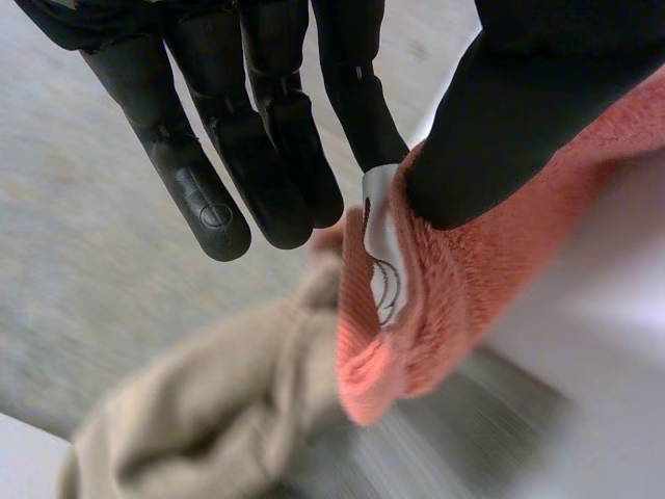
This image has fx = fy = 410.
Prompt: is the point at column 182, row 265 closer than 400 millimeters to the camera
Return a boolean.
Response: False

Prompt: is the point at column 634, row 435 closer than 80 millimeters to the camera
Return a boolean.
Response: False

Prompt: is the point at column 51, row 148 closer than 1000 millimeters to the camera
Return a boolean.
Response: True

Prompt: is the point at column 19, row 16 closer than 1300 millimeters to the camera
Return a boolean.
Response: True

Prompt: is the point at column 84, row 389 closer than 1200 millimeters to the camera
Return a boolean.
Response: True

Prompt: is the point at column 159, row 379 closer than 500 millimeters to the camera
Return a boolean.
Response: True

